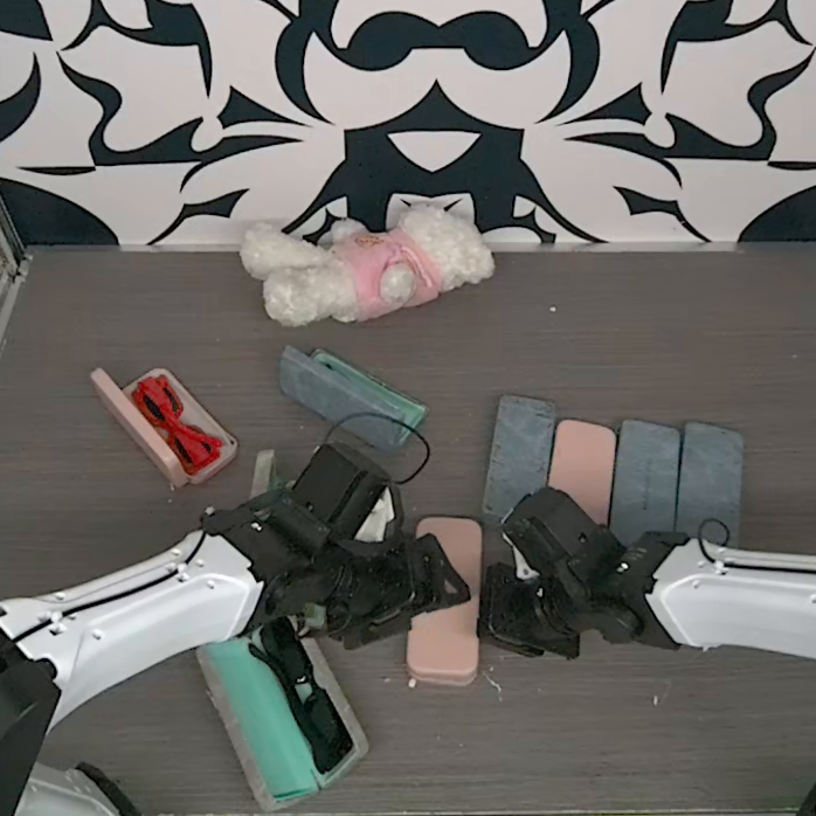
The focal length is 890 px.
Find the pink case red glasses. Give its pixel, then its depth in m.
(188, 444), 1.017 m
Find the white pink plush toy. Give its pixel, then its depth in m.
(352, 271), 1.078 m
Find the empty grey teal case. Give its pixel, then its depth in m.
(359, 401), 0.974 m
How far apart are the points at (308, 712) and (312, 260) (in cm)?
53.7
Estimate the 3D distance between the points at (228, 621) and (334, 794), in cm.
30.2
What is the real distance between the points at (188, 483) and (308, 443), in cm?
14.3
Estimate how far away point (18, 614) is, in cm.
47.7
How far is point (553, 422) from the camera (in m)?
1.017
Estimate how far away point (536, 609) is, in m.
0.770
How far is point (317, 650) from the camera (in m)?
0.826
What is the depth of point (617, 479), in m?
0.967
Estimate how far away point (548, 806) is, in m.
0.792
